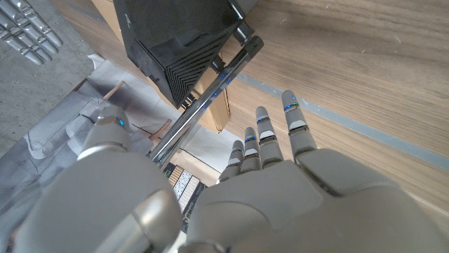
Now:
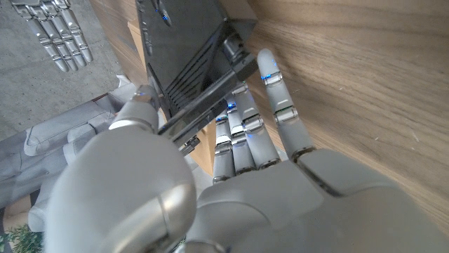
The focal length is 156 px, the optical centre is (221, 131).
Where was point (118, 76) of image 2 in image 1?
[90, 57]
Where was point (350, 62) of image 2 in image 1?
out of view
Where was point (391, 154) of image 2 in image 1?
[377, 62]
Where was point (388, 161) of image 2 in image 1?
[374, 70]
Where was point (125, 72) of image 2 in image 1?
[96, 50]
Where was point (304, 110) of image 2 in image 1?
[294, 41]
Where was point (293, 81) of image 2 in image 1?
[279, 10]
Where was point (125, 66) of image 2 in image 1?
[93, 42]
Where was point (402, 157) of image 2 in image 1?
[386, 63]
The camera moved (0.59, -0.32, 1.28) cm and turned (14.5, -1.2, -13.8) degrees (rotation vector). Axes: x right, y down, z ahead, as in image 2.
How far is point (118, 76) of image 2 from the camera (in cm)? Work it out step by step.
Same point in image 1: (90, 57)
Lens distortion: small, but non-square pixels can throw off triangulation
Estimated depth ≈ 96.4 cm
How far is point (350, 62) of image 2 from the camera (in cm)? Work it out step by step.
Same point in image 1: out of view, so can't triangulate
Estimated depth ≈ 12.6 cm
